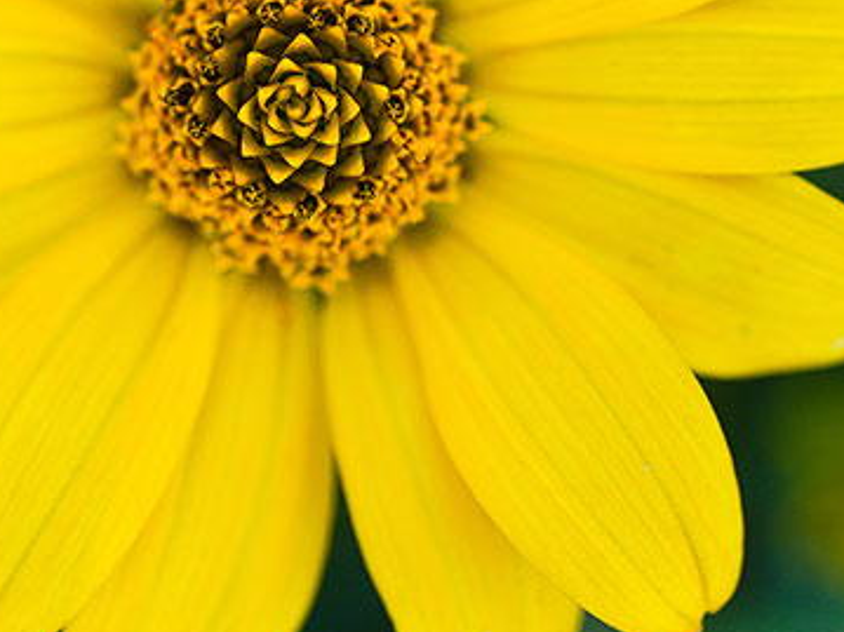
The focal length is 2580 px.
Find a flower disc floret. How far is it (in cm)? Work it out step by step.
Location: (297, 106)
Edge pixels: (151, 31), (457, 182)
Span in pixels = √((457 - 151)² + (182 - 31)²) = 341 px
Real span ≈ 1.8 cm
Depth = focal length × real span / span in pixels = 2580 × 1.8 / 341 = 13.6 cm
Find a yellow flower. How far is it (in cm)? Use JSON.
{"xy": [287, 102], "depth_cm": 13.3}
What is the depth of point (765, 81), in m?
0.125
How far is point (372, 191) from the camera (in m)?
0.134
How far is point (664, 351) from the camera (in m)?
0.127
